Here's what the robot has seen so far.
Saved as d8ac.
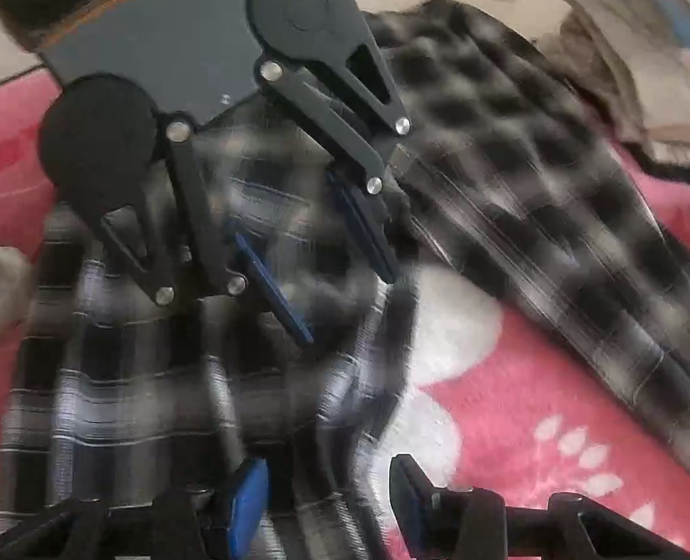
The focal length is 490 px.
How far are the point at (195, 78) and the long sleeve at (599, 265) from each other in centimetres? Approximately 25.3 cm
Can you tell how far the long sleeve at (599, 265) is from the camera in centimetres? Approximately 28.3 cm
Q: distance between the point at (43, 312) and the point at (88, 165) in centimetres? Approximately 13.8 cm
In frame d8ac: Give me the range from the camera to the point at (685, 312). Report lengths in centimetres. Approximately 26.3 cm
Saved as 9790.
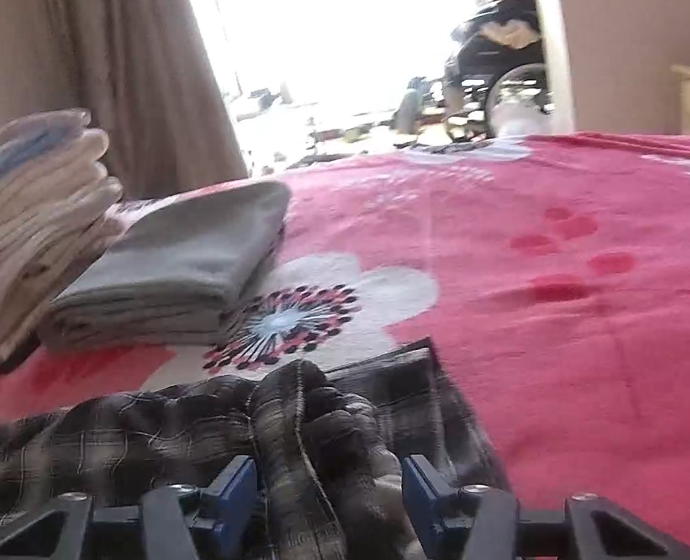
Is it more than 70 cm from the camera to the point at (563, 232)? No
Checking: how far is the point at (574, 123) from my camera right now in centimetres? Approximately 151.5 cm
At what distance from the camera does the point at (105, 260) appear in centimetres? Approximately 54.5 cm
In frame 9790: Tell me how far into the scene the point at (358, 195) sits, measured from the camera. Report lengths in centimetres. Approximately 63.6 cm
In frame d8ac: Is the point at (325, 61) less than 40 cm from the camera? Yes
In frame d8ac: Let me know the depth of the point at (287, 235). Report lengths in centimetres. Approximately 27.6 cm
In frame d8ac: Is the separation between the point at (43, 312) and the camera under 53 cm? Yes
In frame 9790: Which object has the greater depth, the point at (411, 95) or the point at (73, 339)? The point at (411, 95)
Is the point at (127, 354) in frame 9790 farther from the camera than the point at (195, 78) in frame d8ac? Yes
